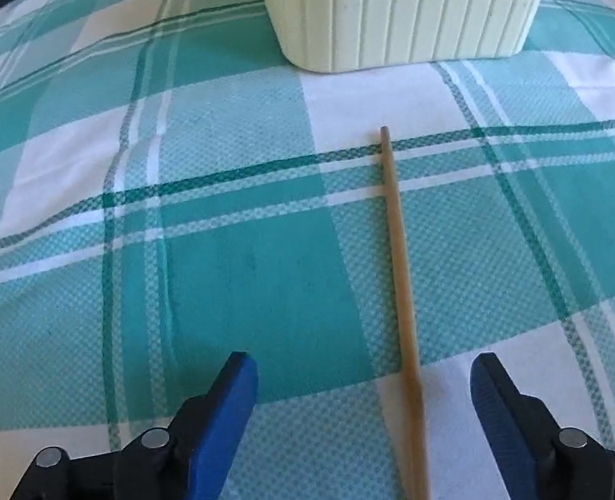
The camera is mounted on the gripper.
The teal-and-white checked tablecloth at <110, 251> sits 6.0in from the camera.
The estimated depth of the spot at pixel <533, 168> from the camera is 6.4in.
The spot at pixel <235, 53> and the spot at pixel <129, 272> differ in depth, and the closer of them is the spot at pixel <129, 272>.
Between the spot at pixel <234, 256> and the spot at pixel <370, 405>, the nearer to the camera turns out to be the spot at pixel <370, 405>.
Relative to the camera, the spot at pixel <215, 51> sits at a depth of 8.5in.
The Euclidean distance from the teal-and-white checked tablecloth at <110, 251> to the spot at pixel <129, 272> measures 0.6in.
